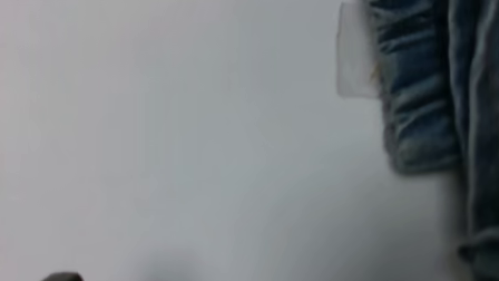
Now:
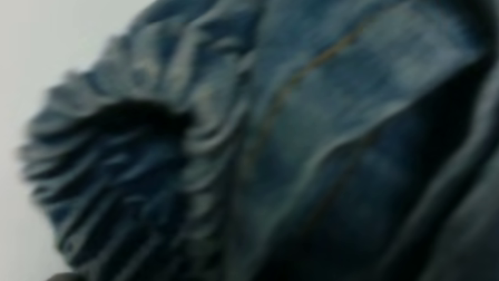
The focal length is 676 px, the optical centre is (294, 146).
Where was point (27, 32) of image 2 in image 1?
out of view
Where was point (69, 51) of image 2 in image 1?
out of view
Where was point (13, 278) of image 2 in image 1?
out of view
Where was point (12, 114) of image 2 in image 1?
out of view
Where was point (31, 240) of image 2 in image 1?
out of view
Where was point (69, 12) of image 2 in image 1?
out of view
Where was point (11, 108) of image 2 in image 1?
out of view
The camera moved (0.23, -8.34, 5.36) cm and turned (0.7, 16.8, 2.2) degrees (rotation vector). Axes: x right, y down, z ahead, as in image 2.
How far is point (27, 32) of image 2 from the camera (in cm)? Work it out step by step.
In image 1: out of view, so can't triangulate
Estimated depth ≈ 14.3 cm
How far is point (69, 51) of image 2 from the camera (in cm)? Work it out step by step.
In image 1: out of view, so can't triangulate
Estimated depth ≈ 14.8 cm
